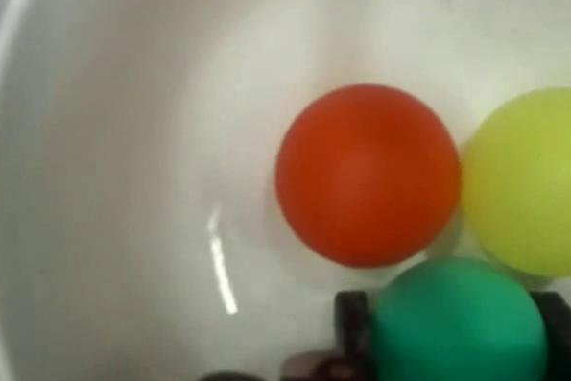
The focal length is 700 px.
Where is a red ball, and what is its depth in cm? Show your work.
Pixel: (368, 177)
Edge pixels: (274, 176), (460, 176)
Apparent span = 460 - 274 = 186 px
Actual span ≈ 4.0 cm
Depth = focal length · actual span / apparent span = 700 · 4.0 / 186 = 15.1 cm
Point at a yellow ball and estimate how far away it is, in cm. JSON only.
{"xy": [561, 182], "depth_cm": 13.8}
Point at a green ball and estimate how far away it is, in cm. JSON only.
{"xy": [460, 349], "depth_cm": 14.1}
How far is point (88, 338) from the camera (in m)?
0.143
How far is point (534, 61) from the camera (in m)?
0.160
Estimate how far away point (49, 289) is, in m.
0.135
